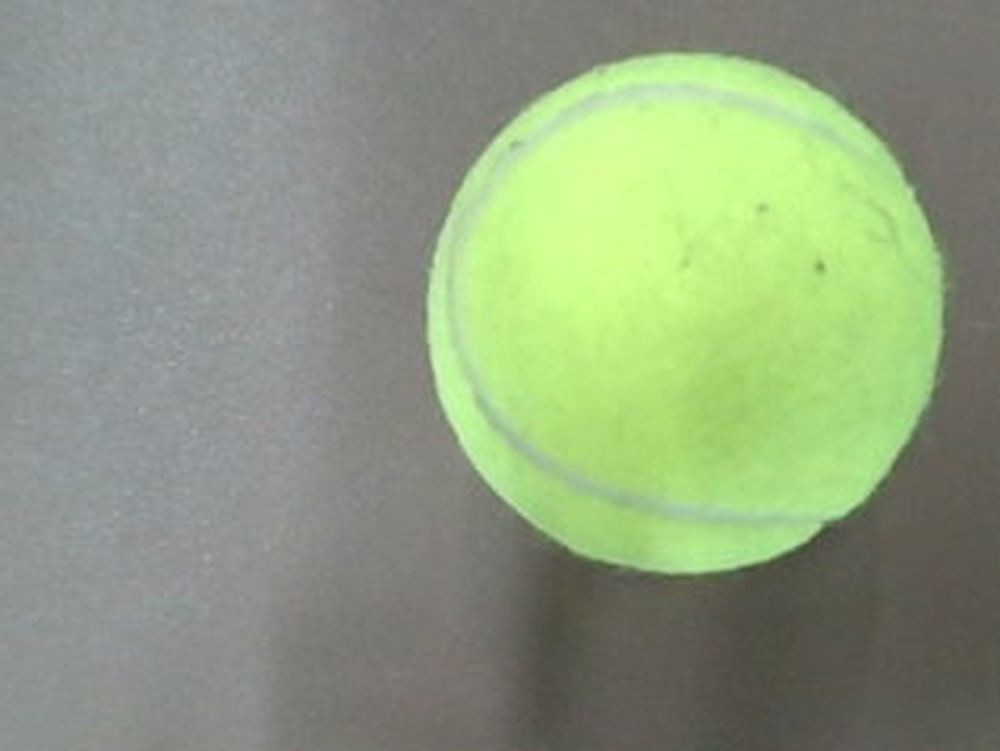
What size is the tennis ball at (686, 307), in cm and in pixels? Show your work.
Physical span ≈ 5.9 cm
Endpoints: (686, 55), (686, 572)
Span in the image = 572 − 55 = 517 px
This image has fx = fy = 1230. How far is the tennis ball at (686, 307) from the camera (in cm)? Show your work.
Depth = focal length × physical span / span in the image = 1230 × 5.9 / 517 = 14.0 cm
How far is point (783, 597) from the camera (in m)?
0.19
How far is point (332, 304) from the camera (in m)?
0.18
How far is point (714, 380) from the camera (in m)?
0.13
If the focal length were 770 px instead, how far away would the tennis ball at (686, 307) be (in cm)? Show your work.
Depth = focal length × physical span / span in the image = 770 × 5.9 / 517 = 8.8 cm
